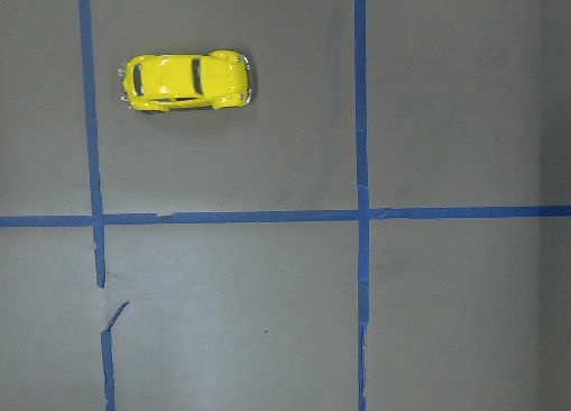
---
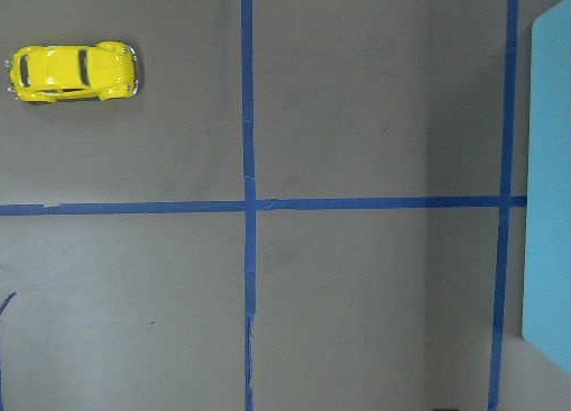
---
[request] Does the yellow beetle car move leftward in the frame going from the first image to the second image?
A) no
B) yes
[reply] B)
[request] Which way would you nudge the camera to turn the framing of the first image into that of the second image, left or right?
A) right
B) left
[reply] A)
